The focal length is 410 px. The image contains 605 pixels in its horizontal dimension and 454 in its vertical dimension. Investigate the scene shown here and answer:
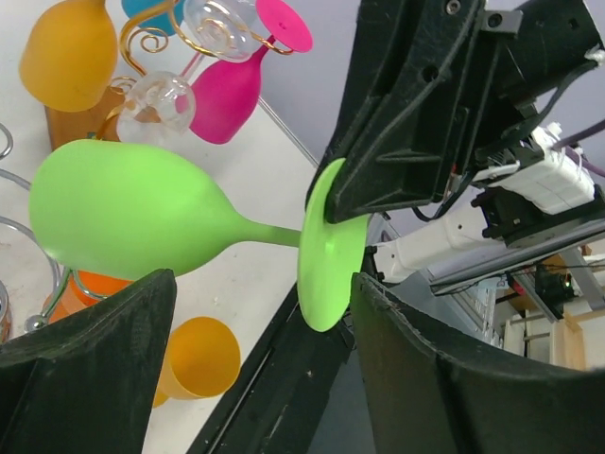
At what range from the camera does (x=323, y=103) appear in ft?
3.03

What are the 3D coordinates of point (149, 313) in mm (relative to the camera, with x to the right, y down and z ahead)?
(-44, 25, 116)

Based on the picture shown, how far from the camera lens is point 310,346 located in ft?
2.36

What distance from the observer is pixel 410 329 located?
0.09 metres

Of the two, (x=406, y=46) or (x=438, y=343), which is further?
(x=406, y=46)

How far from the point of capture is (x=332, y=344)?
754 millimetres

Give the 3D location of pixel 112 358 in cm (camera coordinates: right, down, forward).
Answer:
(-4.3, 3.0, 9.0)

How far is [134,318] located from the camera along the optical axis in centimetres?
10.3

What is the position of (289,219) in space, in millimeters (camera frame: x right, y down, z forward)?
(-27, -14, 822)

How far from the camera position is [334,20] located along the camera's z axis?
81.3cm

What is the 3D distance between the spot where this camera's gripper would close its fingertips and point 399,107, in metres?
0.10

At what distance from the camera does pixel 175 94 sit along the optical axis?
1.334ft

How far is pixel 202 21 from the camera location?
1.135 feet

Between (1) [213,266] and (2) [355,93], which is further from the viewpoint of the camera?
(1) [213,266]

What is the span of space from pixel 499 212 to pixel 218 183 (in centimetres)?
45.6

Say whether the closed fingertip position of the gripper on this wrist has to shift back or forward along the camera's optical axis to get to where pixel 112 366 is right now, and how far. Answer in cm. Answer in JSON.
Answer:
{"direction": "back", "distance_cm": 5.9}

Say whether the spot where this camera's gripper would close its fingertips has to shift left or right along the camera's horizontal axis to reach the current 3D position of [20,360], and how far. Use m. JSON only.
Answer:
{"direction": "left", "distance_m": 0.030}

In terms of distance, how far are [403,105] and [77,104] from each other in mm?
364

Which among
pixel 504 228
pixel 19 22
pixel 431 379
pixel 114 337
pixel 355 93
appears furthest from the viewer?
pixel 19 22

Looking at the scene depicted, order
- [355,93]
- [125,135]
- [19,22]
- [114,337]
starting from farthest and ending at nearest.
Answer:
[19,22], [125,135], [355,93], [114,337]

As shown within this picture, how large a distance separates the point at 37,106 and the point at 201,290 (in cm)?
36.6

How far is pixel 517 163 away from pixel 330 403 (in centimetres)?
51.6

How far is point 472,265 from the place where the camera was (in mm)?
994

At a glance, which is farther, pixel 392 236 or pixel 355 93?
pixel 392 236

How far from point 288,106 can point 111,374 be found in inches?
36.50

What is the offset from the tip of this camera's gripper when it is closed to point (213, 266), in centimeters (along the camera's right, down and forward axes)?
(-13.2, 4.6, 51.4)

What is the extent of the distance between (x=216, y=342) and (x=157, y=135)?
23.2cm
